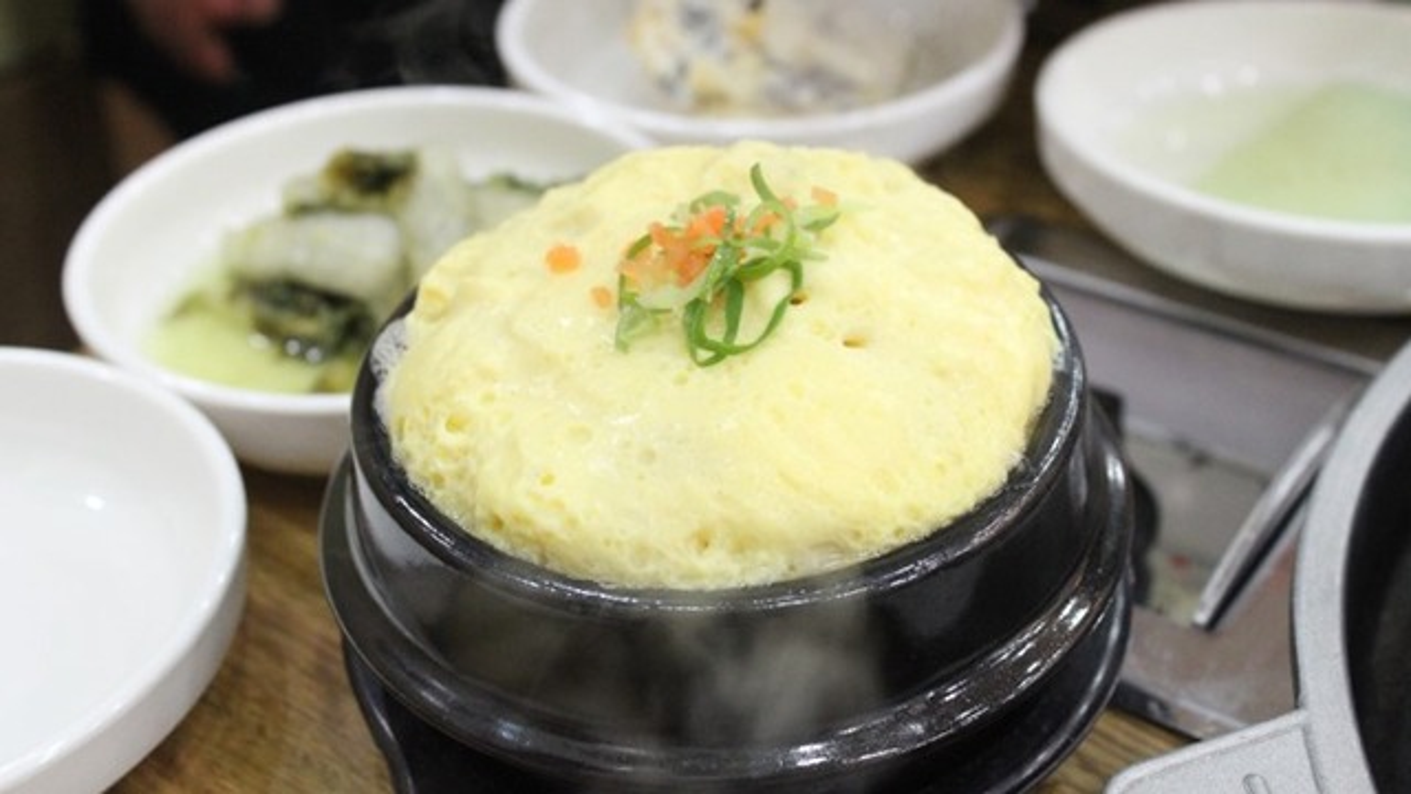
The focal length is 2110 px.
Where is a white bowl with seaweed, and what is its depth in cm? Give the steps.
Position in the image: (303, 245)
Edges: (100, 356), (567, 109)
Span in pixels = sqrt((567 - 100)^2 + (356 - 109)^2) = 528 px
Physical span ≈ 11.4 cm
Distance from the camera = focal length * physical span / span in pixels = 2110 * 11.4 / 528 = 45.6 cm
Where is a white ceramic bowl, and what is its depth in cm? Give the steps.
Position in the image: (245, 188)
Edges: (82, 338), (598, 117)
Span in pixels = sqrt((598 - 82)^2 + (338 - 117)^2) = 561 px
Physical span ≈ 12.6 cm
Distance from the camera = focal length * physical span / span in pixels = 2110 * 12.6 / 561 = 47.4 cm
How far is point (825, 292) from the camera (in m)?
0.327
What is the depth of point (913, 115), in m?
0.490
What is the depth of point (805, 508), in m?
0.305
